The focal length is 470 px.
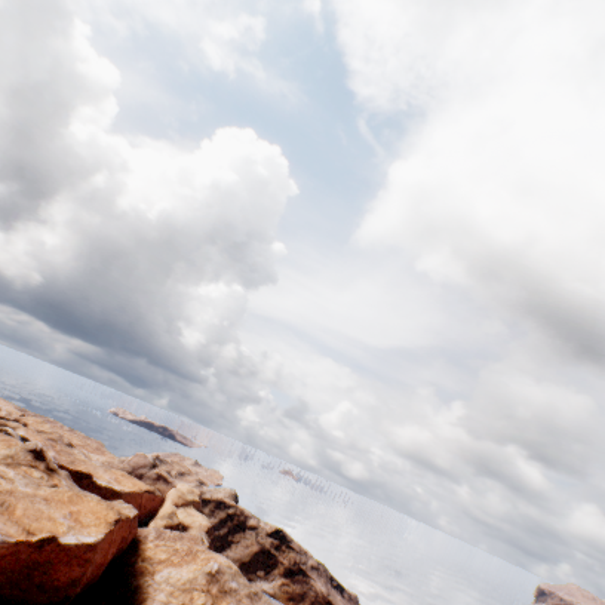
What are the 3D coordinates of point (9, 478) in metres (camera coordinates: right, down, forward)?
(-29.61, 17.79, 44.55)

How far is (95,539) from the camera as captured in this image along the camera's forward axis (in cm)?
3991

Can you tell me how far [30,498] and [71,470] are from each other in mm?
24820

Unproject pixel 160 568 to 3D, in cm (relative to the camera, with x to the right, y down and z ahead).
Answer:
(-1757, 3265, 5568)

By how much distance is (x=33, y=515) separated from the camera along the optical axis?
130 feet

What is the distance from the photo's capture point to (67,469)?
64.7 m

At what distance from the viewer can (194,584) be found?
2089 inches

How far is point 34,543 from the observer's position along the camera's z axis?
34.6 metres

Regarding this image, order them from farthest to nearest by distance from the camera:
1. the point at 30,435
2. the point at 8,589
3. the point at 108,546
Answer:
the point at 30,435 → the point at 108,546 → the point at 8,589

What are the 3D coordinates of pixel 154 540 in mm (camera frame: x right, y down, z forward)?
(-20057, 32032, 61065)

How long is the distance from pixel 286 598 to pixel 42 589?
51.9 m

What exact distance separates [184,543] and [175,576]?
6511 millimetres

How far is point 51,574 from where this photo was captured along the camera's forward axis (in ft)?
123

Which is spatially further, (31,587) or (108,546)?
(108,546)

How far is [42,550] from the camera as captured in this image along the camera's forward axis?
1410 inches

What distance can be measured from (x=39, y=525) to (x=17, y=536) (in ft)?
6.22

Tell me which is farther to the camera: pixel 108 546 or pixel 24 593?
pixel 108 546

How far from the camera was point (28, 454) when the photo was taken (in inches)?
2168

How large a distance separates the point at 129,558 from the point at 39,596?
19843 mm

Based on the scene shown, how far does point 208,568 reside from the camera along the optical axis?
179ft

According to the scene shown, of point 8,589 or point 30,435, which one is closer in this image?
point 8,589

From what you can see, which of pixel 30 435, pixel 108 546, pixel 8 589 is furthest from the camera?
pixel 30 435

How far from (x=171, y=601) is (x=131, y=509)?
11844 mm
